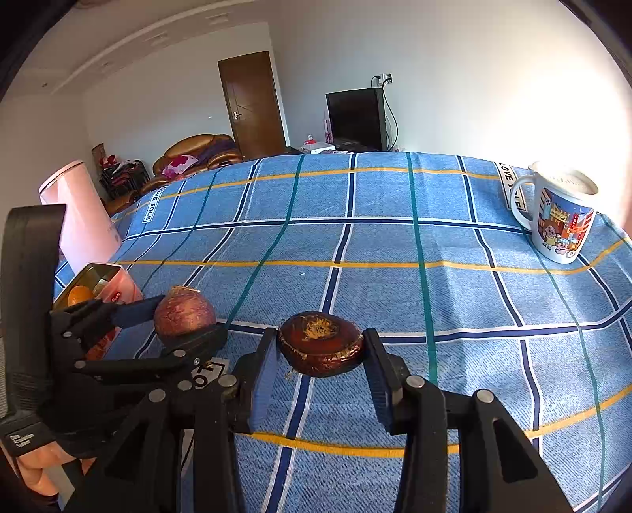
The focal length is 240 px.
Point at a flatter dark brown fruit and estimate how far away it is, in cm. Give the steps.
Location: (321, 342)
Edges: (279, 344), (363, 344)
Span in the image = 363 - 279 = 84 px
True span ≈ 3.8 cm
Depth = focal length * true span / span in the image = 240 * 3.8 / 84 = 10.9 cm
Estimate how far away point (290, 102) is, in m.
3.105
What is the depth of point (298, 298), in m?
0.199
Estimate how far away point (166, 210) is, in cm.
37.1
